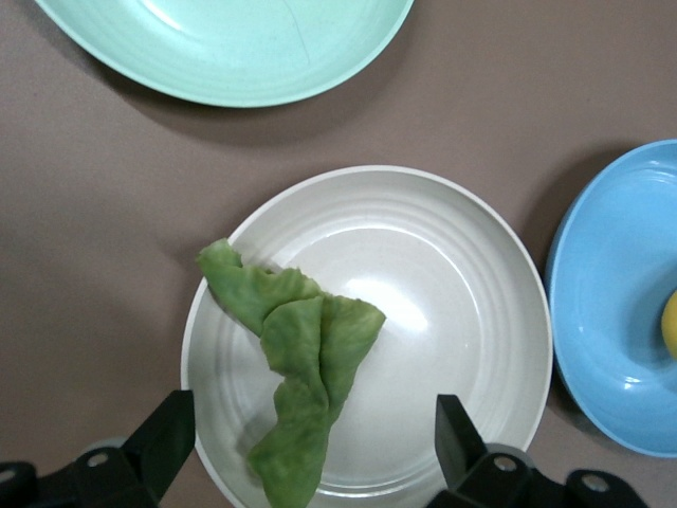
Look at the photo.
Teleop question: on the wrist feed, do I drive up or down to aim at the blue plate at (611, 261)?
up

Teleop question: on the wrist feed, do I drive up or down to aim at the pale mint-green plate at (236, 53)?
up

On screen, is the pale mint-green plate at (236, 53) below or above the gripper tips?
above

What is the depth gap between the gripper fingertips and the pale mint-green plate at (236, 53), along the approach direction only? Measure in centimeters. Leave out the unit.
5.6

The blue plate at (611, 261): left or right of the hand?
right

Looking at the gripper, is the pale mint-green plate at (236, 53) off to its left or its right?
left

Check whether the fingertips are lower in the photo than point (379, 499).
no

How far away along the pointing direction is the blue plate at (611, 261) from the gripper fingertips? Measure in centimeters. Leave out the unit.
10.4

